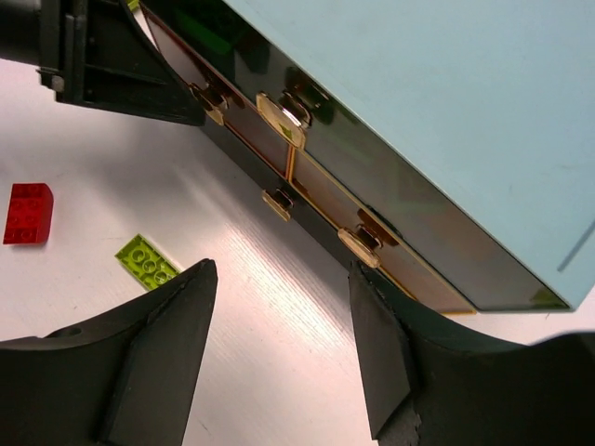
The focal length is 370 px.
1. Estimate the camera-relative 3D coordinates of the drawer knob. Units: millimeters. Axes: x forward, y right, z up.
(254, 42, -13)
